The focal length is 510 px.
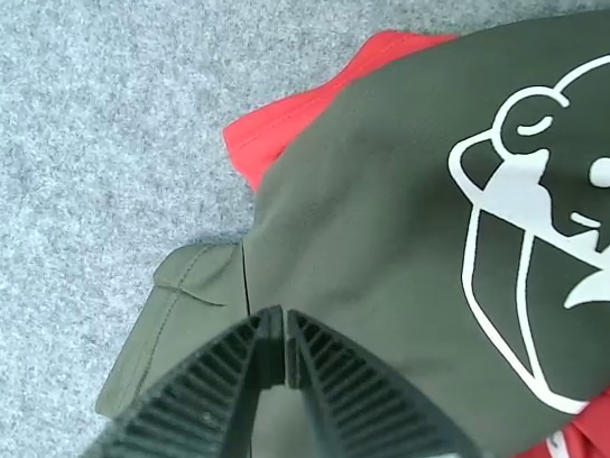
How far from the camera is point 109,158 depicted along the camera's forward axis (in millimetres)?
266

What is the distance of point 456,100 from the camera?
7.20 inches

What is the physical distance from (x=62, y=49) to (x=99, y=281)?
0.400 ft

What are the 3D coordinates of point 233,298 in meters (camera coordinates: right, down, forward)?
(-0.032, 0.031, 0.227)

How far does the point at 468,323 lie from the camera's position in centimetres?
19.0

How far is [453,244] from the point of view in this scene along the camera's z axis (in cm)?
19.2

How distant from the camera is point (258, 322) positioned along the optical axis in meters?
0.128

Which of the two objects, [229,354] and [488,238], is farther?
[488,238]

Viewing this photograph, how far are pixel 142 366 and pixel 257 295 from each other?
3.25 inches

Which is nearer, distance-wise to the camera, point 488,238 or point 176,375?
point 176,375

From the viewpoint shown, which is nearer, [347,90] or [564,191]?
[564,191]

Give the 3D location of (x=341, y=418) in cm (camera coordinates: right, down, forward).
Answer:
(0.7, 3.4, 9.0)

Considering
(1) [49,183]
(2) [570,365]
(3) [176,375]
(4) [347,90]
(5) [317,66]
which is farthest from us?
(1) [49,183]

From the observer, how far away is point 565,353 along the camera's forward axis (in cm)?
17.3

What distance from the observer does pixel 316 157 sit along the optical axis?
0.202 meters

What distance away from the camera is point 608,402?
167 millimetres

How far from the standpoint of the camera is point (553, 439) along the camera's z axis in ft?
0.588

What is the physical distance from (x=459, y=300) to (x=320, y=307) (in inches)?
2.21

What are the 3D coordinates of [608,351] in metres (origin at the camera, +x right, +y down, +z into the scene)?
(0.102, 0.041, 0.169)

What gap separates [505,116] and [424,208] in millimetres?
43

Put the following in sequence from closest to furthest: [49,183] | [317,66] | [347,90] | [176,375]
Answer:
[176,375] → [347,90] → [317,66] → [49,183]

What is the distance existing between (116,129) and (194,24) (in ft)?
0.220

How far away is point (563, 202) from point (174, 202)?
179mm
